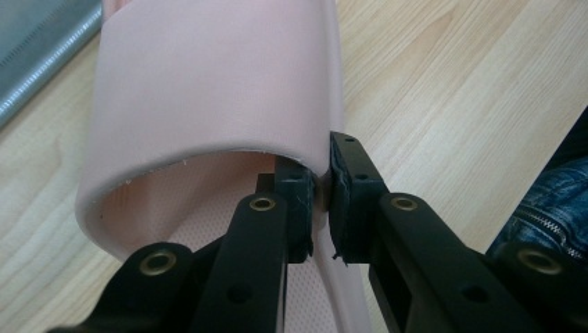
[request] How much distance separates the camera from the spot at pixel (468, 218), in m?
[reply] It's about 0.20 meters away.
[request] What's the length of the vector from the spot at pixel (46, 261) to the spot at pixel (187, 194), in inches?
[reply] Just about 4 inches.
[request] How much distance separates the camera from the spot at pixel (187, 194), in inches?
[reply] It's roughly 7 inches from the lens.
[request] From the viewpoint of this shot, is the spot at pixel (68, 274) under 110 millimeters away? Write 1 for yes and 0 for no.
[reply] 0
